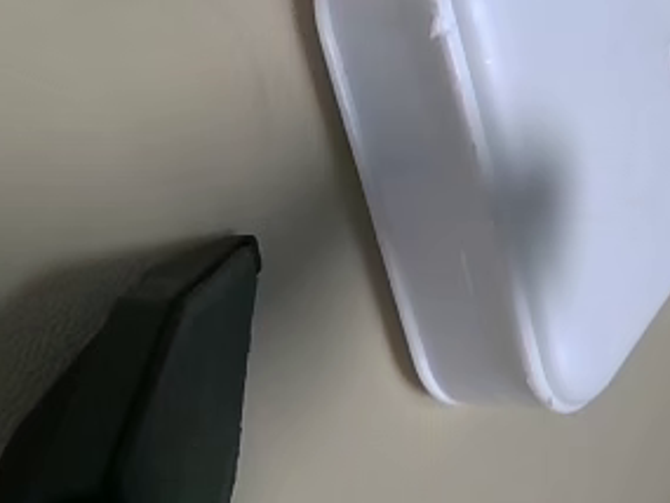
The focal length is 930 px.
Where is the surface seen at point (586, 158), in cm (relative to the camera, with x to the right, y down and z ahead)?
(4.4, -1.6, 15.8)

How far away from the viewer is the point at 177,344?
0.098m

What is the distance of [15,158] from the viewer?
0.109m

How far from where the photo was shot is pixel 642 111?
0.177 metres

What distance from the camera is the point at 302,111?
0.145 metres

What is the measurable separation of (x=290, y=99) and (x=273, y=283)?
2.8cm

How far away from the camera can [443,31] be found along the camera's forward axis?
5.21 inches

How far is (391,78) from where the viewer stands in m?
0.141

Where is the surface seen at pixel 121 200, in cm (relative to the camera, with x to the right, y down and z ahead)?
(-2.6, -0.6, 12.0)

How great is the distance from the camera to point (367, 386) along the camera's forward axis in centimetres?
15.9

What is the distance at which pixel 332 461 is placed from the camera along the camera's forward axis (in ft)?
0.503

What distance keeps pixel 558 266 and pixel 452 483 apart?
2.08 inches

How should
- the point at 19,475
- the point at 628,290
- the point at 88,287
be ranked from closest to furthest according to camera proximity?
the point at 19,475, the point at 88,287, the point at 628,290

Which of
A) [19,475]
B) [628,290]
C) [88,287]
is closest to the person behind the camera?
[19,475]

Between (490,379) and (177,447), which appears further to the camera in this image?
(490,379)

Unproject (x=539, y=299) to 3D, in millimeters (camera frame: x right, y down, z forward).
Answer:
(33, 8, 148)

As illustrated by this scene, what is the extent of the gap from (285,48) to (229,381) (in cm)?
5.4

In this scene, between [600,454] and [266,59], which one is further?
[600,454]

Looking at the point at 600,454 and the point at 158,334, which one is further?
the point at 600,454

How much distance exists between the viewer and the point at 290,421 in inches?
5.73

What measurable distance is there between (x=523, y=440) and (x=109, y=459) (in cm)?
13.6

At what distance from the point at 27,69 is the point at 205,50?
0.027m

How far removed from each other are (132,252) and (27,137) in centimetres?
2.0
